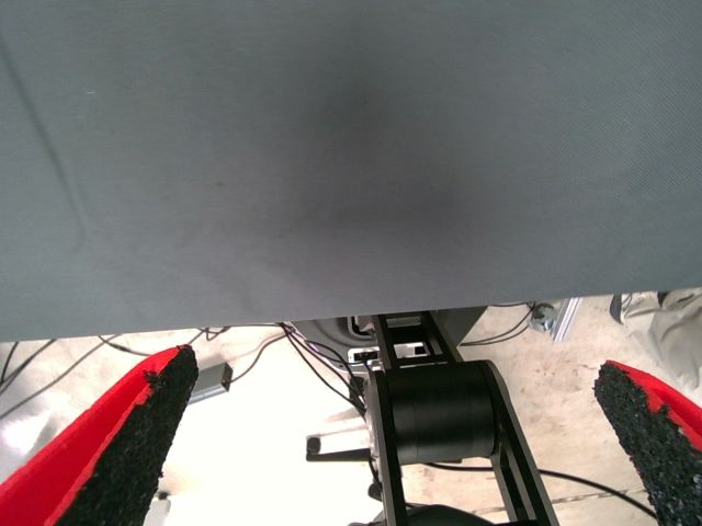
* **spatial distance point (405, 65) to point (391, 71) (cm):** 0.6
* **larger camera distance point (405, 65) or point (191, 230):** point (191, 230)
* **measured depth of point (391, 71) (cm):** 17.8
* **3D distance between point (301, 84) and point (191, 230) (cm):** 8.9
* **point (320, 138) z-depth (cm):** 19.1
